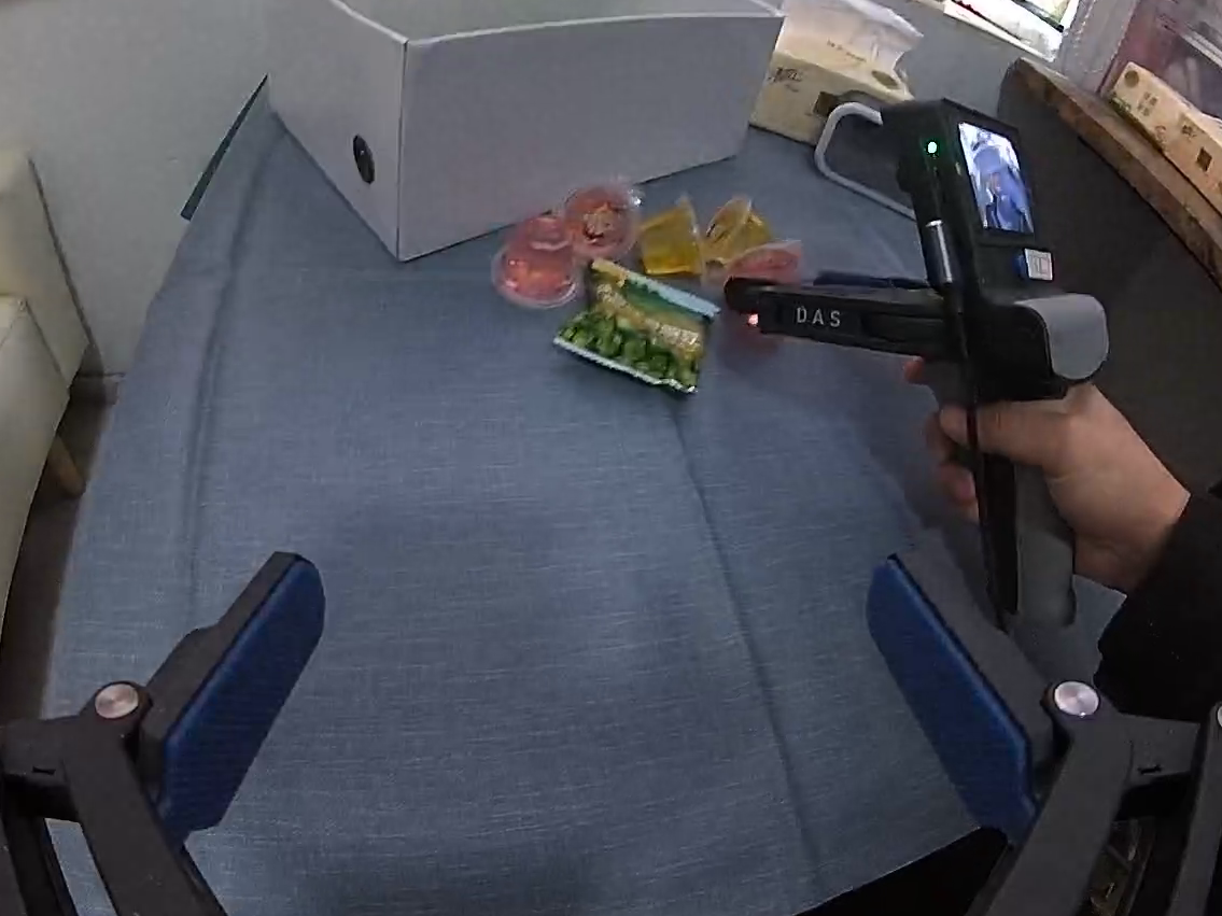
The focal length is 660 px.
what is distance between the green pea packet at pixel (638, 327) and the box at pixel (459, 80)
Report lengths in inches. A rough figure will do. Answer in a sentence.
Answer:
The estimated distance from the box at pixel (459, 80) to the green pea packet at pixel (638, 327) is 5 in.
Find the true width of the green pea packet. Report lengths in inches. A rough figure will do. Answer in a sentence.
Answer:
From the image, the width of the green pea packet is estimated at 2 in.
